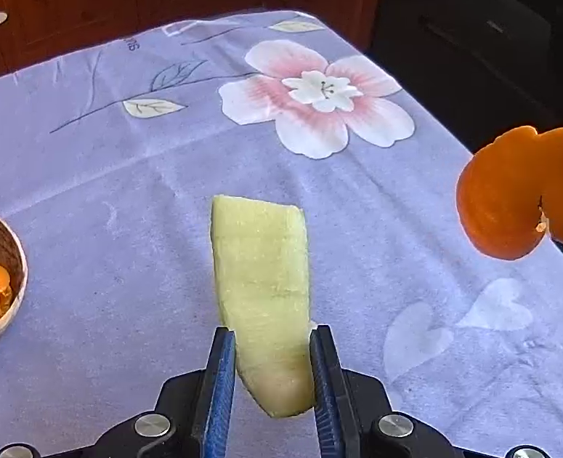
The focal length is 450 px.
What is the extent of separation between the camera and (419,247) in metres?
0.268

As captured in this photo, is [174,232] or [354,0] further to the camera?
[354,0]

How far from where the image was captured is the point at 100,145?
303mm

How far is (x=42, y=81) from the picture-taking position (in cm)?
35.1

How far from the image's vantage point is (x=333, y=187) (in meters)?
0.293

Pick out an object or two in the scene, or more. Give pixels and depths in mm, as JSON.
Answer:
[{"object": "floral tablecloth", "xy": [108, 166], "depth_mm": 291}, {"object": "pale green peel strip", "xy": [264, 297], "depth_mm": 139}]

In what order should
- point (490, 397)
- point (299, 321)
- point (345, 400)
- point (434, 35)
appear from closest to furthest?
point (345, 400)
point (299, 321)
point (490, 397)
point (434, 35)

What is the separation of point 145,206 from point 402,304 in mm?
166

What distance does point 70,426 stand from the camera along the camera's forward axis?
0.184 meters

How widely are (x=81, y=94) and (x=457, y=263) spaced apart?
0.319 meters

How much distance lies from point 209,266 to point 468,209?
5.68 inches

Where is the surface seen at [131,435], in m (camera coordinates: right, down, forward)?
(-0.027, 0.038, 0.073)

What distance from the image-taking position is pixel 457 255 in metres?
0.266

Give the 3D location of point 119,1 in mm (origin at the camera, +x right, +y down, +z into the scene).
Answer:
(-451, -639, 1079)

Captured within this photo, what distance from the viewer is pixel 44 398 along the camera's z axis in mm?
191

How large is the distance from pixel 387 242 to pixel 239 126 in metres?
0.139

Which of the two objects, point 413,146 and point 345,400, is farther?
point 413,146

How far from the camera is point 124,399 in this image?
0.645 feet
